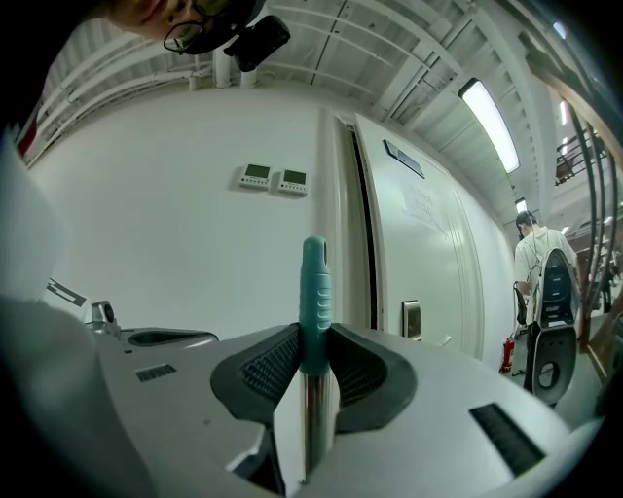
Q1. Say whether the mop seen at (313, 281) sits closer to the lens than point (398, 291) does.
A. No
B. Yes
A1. B

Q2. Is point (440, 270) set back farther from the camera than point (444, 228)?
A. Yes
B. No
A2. B

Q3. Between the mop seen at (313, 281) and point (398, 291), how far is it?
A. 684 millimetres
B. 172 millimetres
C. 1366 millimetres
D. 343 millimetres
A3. D

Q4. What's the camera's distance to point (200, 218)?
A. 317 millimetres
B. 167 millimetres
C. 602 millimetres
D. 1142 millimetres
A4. A

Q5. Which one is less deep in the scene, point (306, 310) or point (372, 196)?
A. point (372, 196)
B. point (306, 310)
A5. B

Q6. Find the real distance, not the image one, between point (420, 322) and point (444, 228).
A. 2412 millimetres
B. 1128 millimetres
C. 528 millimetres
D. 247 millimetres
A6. C

